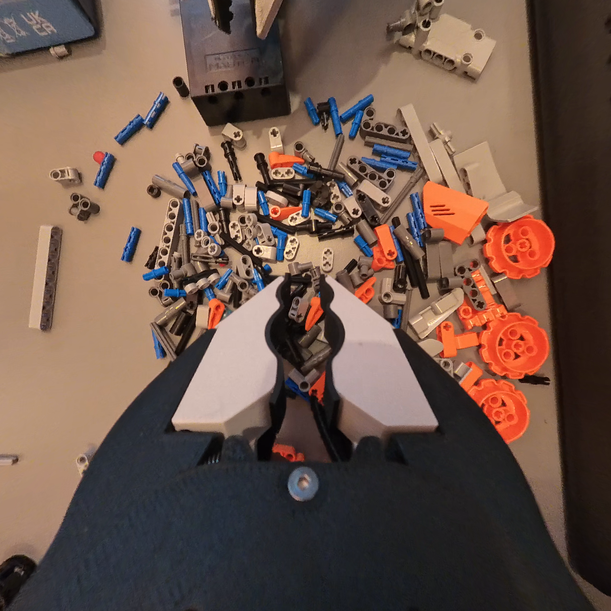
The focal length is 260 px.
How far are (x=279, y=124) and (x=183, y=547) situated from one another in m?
0.21

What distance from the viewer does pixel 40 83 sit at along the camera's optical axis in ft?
0.59

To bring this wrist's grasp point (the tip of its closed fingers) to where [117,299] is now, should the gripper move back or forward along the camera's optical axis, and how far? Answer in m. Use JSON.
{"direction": "forward", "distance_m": 0.025}

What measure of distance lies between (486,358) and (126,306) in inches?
9.36

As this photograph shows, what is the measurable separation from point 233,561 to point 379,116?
22.0 cm

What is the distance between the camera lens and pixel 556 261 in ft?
0.52

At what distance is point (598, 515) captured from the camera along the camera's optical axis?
0.489 ft

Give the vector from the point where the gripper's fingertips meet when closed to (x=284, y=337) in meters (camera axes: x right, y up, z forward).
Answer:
(-0.013, -0.036, 0.012)

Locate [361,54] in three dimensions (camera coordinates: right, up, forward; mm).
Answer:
(38, 168, 172)

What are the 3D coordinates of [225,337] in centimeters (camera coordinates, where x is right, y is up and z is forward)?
(-2.8, -1.1, 9.0)

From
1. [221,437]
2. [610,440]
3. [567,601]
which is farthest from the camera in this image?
[610,440]

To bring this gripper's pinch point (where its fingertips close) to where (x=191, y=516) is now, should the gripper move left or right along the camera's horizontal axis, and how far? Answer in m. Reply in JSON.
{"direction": "left", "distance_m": 0.020}

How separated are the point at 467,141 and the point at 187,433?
0.22 m

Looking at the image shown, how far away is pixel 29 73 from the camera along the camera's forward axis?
0.18 metres

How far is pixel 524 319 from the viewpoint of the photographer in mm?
158

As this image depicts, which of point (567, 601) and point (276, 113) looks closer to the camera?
point (567, 601)

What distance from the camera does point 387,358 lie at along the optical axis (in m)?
0.08

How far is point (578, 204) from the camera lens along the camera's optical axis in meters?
0.15

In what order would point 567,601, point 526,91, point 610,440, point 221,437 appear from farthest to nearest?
point 526,91 > point 610,440 > point 221,437 > point 567,601

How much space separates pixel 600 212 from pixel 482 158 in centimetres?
7.1

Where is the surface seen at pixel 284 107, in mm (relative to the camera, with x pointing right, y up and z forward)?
(-13, 129, 166)

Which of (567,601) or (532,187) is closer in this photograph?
(567,601)

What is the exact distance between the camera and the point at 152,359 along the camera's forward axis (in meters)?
0.17

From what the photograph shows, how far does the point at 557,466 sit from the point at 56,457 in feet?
1.10

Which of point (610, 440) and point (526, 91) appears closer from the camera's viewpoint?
point (610, 440)

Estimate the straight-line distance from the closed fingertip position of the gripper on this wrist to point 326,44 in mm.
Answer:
162

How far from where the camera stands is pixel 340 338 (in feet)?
0.30
